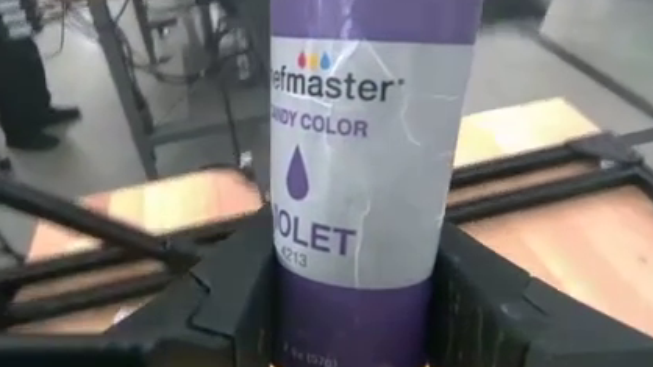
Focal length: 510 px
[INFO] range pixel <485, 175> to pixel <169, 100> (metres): 1.697
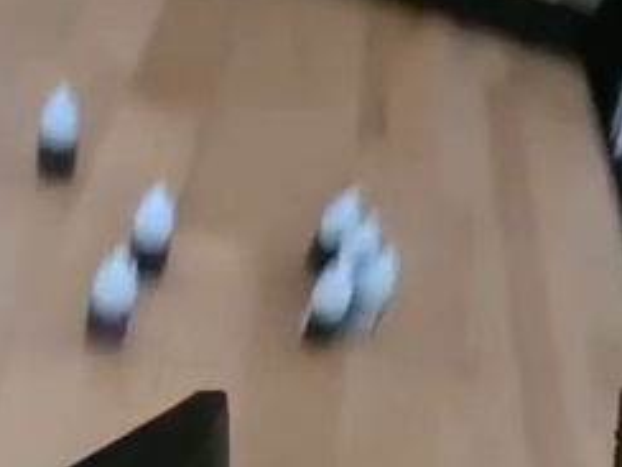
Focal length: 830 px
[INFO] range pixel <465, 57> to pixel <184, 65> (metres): 0.231
